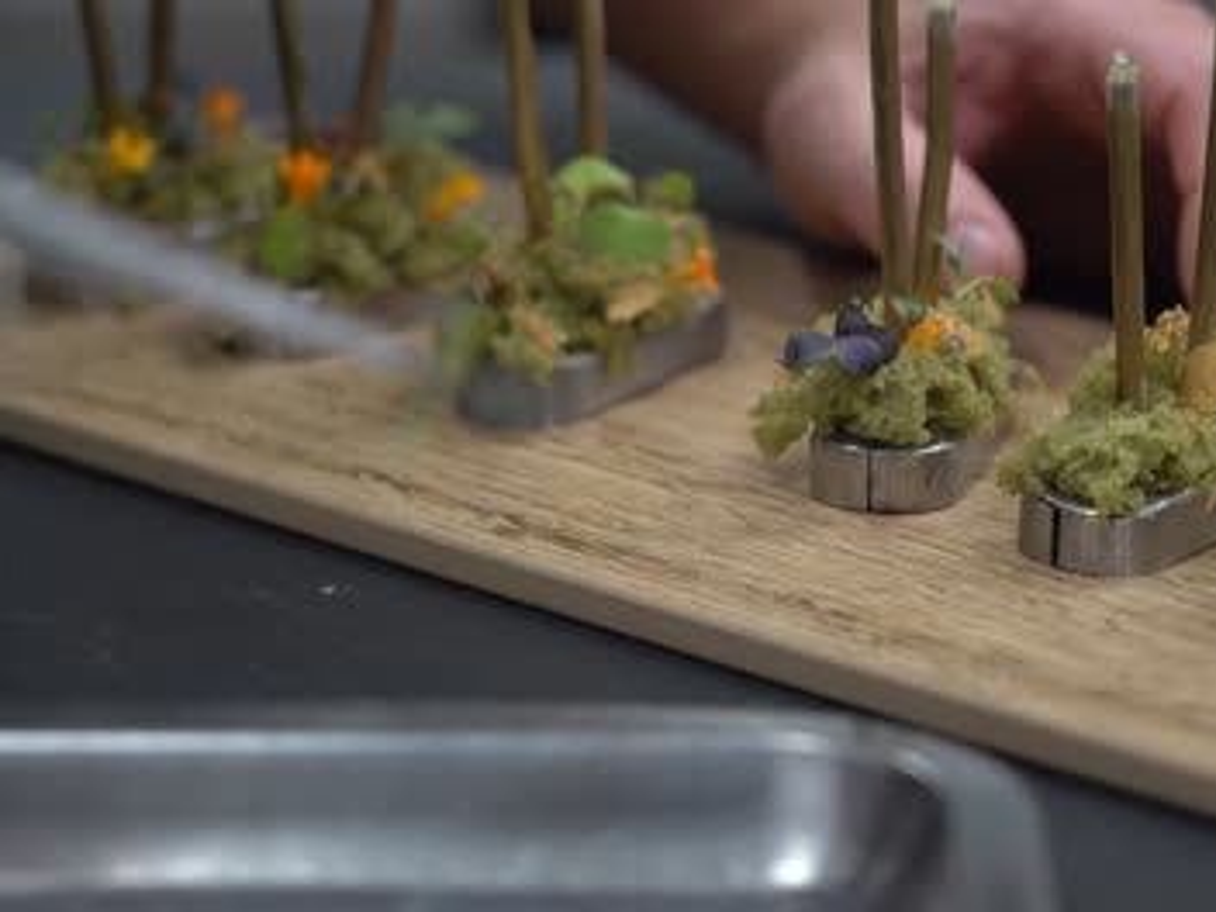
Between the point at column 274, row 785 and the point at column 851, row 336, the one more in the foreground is the point at column 274, row 785.
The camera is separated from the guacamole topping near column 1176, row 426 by 0.777 m.
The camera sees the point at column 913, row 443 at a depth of 0.807 m.
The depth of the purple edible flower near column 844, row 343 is 0.803 m.
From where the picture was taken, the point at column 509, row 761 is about 0.683 m away.
